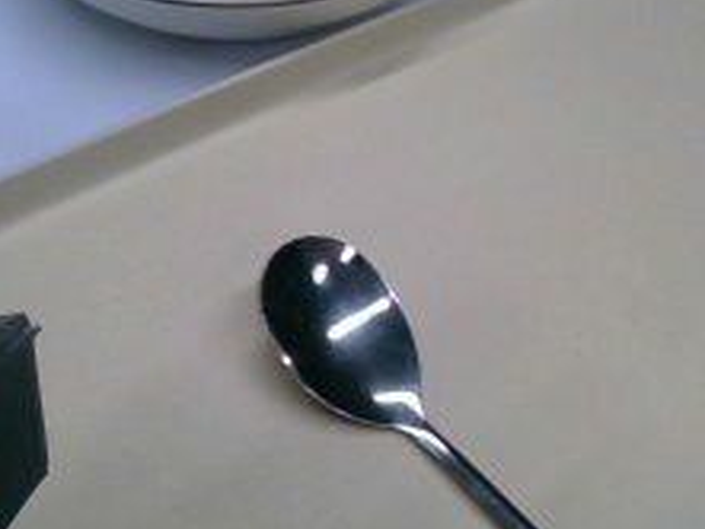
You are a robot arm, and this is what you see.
Estimate depth: the spoon located at (349, 320). Report lengths in cm. Just the number.
17.1
How far does the camera sit from the tray located at (671, 164) in cm? Just the number.
24.1
Of the two, the surface at (649, 368) and the surface at (272, 479), which one is farther back?
surface at (649, 368)
